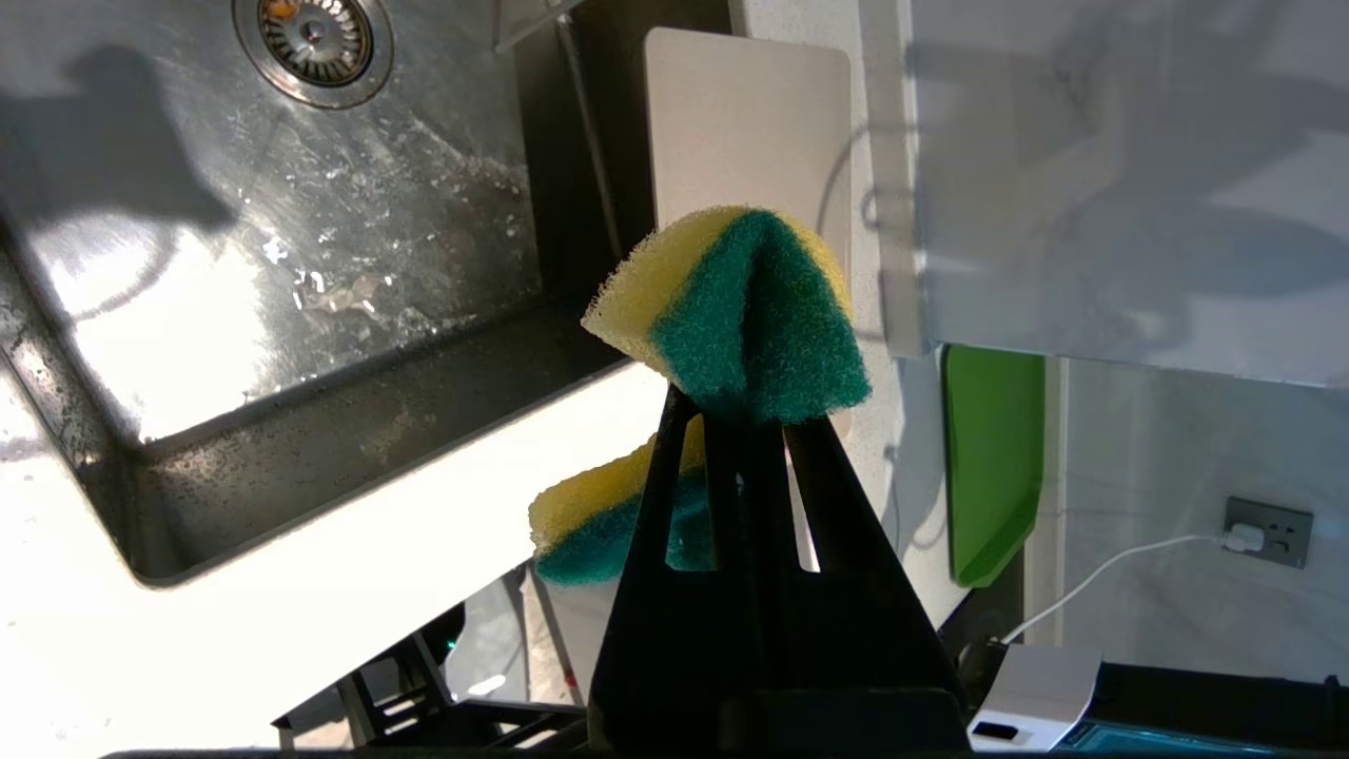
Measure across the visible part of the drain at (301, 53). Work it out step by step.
Actual size ~ 10.6 cm
Edge pixels: (247, 53), (391, 53)
Size in the image = 391 - 247 = 144 px
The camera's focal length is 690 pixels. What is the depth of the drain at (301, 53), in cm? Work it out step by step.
Distance = focal length * actual size / size in the image = 690 * 10.6 / 144 = 50.8 cm
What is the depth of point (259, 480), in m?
0.441
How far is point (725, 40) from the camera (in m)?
0.511
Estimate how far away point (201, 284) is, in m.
0.507
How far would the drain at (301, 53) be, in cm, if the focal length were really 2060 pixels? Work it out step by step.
Distance = focal length * actual size / size in the image = 2060 * 10.6 / 144 = 151.6 cm
